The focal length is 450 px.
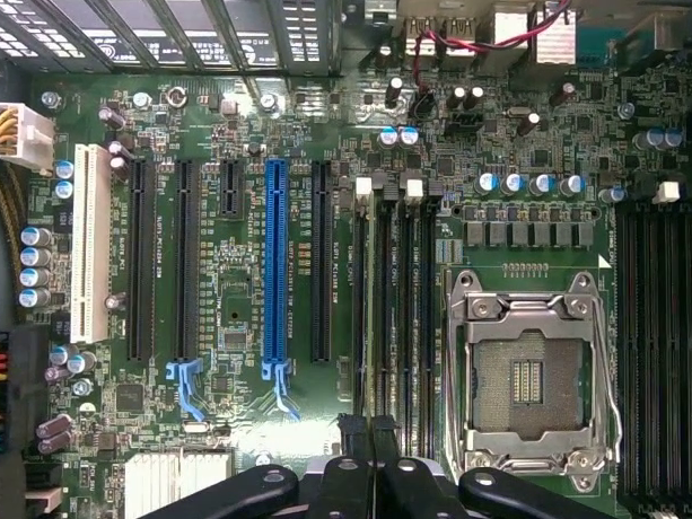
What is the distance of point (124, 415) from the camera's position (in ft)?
0.66

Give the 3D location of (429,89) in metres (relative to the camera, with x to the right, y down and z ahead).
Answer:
(0.036, -0.072, 0.190)

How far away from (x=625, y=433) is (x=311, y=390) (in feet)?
0.48

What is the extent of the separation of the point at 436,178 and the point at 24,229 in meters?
0.19

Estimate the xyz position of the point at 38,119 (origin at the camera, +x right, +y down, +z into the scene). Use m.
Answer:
(-0.133, -0.061, 0.191)

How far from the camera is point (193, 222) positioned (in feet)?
0.66

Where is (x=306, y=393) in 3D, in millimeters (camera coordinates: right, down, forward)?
(-18, 61, 202)

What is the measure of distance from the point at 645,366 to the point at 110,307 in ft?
0.80

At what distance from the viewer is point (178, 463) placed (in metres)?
0.19

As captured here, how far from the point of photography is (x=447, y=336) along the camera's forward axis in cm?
20.1

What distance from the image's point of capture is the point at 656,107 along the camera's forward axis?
0.21 meters

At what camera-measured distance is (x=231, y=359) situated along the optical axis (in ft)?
0.66

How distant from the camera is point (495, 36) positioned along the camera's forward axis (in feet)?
0.60

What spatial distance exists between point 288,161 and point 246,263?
0.05 m

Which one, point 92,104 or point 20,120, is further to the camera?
point 92,104

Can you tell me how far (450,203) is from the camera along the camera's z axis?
0.21 m

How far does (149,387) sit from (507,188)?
187mm

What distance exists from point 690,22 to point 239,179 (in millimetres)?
211

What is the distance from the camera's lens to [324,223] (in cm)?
20.4

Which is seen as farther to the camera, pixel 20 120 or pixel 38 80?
pixel 38 80
